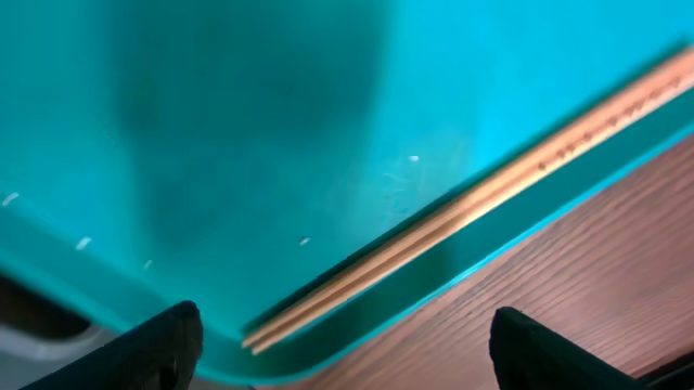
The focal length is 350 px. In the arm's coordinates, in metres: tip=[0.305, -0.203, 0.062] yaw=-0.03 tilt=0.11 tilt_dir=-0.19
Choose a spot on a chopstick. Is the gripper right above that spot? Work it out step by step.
Chopstick: at (664, 85)
Going straight down, the gripper lands at: (329, 200)
Error right in the picture ~ 0.140 m
Error up in the picture ~ 0.050 m
Picture right, in the arm's axes = (cos(yaw), sin(yaw)) = (cos(-0.03), sin(-0.03)) = (1.000, -0.030)
Picture up, in the arm's axes = (-sin(yaw), cos(yaw)) = (0.030, 1.000)
Move = error right * picture right + error up * picture up = 0.140 * (1.000, -0.030) + 0.050 * (0.030, 1.000) = (0.142, 0.046) m
New position = tip + move = (0.305, -0.203) + (0.142, 0.046) = (0.447, -0.157) m
Length of the move = sqrt(0.142**2 + 0.046**2) = 0.149 m
Lined up (within 0.02 m)? 0.149 >= 0.02, so no
